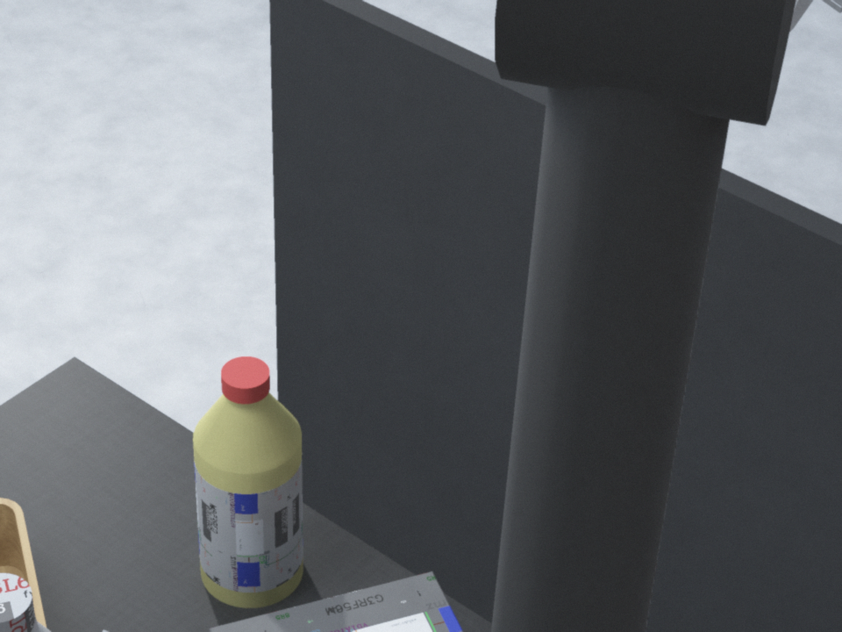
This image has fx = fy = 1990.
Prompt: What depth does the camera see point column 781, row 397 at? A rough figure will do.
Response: About 136 centimetres.

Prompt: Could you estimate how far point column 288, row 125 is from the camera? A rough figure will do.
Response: About 157 centimetres.

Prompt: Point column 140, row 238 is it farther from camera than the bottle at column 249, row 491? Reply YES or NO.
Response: YES.

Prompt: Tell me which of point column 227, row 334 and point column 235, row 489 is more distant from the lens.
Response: Point column 227, row 334.

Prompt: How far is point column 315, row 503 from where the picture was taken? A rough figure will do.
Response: About 181 centimetres.

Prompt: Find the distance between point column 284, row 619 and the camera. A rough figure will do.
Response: About 119 centimetres.

